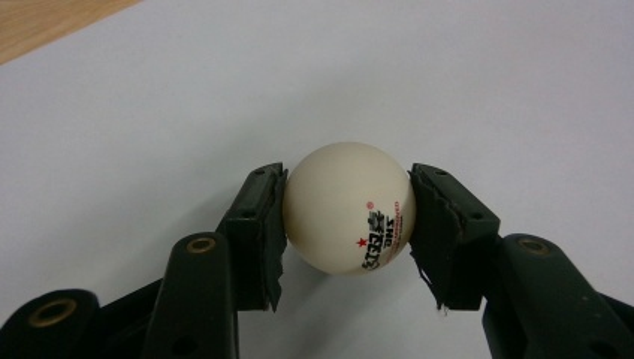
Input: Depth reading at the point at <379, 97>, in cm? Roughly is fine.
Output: Around 16 centimeters
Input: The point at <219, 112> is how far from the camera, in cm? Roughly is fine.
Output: Around 15 centimeters
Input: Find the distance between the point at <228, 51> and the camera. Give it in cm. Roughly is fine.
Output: Around 17 centimeters
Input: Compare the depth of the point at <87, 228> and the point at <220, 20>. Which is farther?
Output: The point at <220, 20>
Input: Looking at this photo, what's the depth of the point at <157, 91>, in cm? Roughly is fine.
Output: Around 16 centimeters
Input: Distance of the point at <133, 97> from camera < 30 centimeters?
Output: Yes
